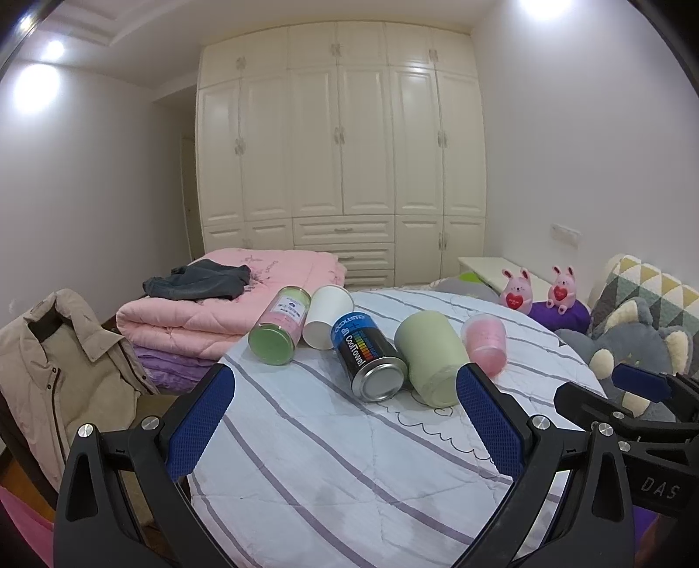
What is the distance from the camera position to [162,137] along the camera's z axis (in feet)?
7.97

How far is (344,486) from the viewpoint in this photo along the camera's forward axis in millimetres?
178

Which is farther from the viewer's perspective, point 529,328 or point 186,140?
point 186,140

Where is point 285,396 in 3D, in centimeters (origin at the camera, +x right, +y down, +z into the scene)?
(-6.7, 12.7, 29.1)

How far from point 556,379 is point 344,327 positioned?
0.30 m

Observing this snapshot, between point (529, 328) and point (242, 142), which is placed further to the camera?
point (242, 142)

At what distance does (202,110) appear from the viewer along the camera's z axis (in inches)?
66.01

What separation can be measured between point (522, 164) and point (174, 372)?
222.7cm

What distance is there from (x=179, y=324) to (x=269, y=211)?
1.34 metres

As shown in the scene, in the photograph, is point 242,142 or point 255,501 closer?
point 255,501

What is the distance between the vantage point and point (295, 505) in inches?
6.27

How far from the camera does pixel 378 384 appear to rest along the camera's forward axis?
0.884 ft

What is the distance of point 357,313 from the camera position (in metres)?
0.35

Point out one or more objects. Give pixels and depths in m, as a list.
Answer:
- pink cup (485, 343): 0.288 m
- pale green cup (430, 358): 0.262 m
- folded pink blanket (210, 315): 0.866 m

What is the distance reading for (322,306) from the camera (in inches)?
15.40

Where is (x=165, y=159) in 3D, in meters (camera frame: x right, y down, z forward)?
(-2.254, -1.624, 2.583)

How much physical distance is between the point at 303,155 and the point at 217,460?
2.03 meters

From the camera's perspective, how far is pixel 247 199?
1.97 m
